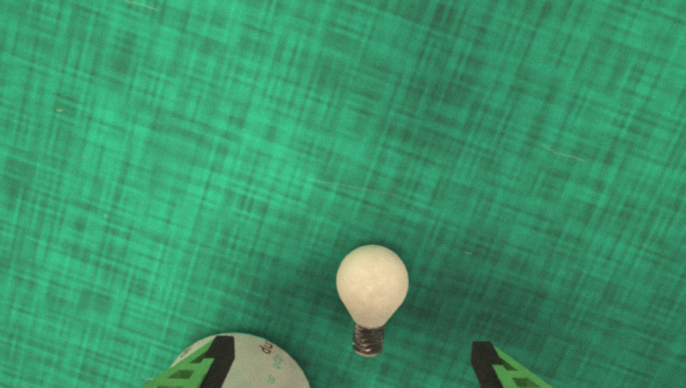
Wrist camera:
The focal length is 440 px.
Question: How far do you reckon the point at (x=440, y=224) is from the bulb at (x=371, y=293)? [cm]
Answer: 4.9

Question: Depth to the bulb at (x=371, y=293), please. [cm]
Answer: 17.7

Question: Give the depth of the point at (x=95, y=15) relative to the camera. [cm]
Answer: 19.4

Question: Tell me how far into the scene the point at (x=16, y=20) sits, measured from the camera. [cm]
Answer: 19.6

Question: What's the distance from my viewpoint to the point at (x=612, y=178)? [cm]
Answer: 19.6

Question: Estimate how far from the lens the point at (x=423, y=11) is. [cm]
Answer: 18.8

